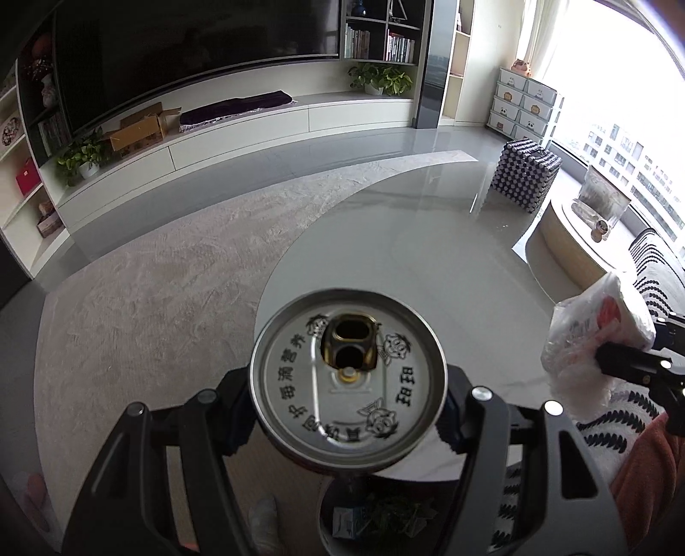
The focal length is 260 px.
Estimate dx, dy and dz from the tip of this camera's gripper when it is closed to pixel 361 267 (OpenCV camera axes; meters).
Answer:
(0.022, -0.047, 0.186)

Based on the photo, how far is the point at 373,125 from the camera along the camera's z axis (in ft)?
5.61

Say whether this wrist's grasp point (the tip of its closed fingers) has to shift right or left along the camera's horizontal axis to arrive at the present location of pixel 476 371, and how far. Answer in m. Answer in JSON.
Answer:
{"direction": "right", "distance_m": 0.136}

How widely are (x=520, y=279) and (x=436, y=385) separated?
334 millimetres

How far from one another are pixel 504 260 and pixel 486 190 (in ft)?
0.69

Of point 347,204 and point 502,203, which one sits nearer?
point 347,204

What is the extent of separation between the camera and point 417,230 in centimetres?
36.6

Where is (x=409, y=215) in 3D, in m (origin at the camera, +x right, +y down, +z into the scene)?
(0.101, -0.096, 0.388)

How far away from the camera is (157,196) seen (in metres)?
1.14

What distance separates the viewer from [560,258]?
33.2cm

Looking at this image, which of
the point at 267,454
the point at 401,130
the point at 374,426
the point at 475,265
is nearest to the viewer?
the point at 374,426

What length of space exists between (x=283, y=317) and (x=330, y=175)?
126.2 cm

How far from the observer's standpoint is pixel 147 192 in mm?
1181

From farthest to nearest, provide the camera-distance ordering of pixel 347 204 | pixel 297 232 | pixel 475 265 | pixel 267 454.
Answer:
pixel 297 232, pixel 267 454, pixel 347 204, pixel 475 265

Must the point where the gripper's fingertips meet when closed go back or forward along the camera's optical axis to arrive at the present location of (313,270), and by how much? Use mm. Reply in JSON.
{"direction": "forward", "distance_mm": 182}

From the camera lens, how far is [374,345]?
0.253 ft

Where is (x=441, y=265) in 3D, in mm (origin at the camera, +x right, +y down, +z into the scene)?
(126, -16, 325)

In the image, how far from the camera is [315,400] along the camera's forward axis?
0.218ft

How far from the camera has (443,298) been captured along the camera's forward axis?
0.957ft

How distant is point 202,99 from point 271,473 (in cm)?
194.4

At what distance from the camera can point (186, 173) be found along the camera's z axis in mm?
1277

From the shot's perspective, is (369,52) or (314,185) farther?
(369,52)

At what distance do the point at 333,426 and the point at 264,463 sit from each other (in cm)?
58.6

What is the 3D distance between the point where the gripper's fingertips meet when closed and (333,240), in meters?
0.23

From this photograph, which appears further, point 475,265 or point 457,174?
point 457,174

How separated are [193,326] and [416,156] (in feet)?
4.87

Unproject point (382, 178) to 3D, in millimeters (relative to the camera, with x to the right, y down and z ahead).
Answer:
(192, -492, 1228)
